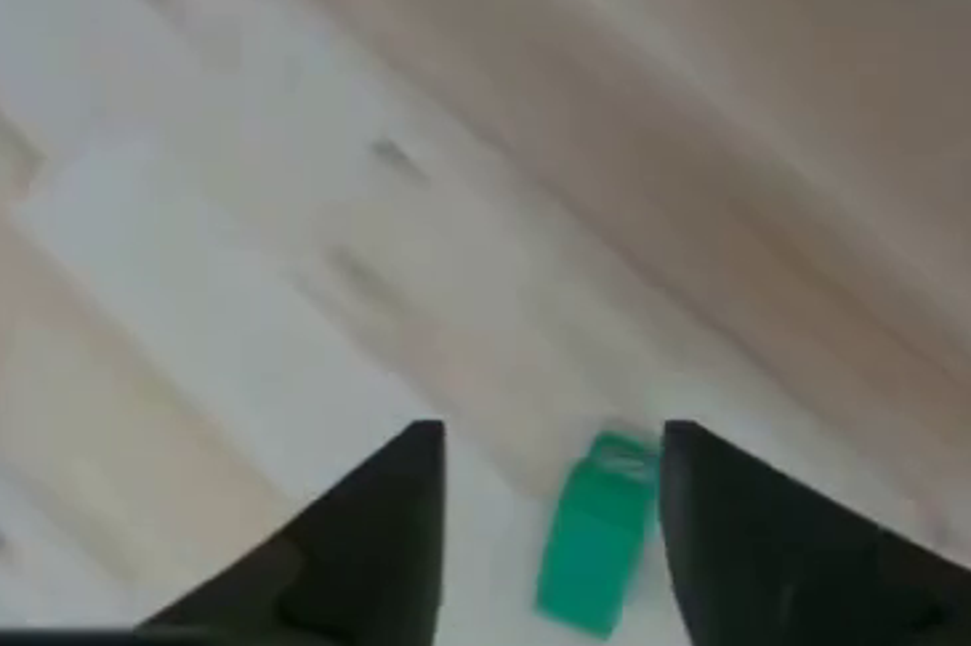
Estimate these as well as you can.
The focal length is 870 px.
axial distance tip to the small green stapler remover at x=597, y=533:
4.3 centimeters
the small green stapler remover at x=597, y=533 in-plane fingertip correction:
right 1.2 centimeters / down 4.2 centimeters
